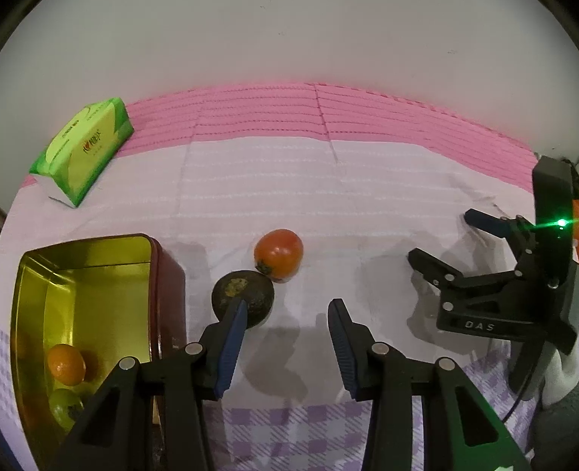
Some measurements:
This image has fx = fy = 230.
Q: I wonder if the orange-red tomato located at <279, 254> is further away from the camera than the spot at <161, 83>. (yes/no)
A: No.
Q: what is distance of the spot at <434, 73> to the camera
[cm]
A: 27.0 centimetres.
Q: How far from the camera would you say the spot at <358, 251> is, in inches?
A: 7.1 inches.
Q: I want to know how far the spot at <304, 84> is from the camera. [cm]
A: 30.5 centimetres.
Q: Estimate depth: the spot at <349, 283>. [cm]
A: 16.8 centimetres.
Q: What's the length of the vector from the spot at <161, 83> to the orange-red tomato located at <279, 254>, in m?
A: 0.348 metres.
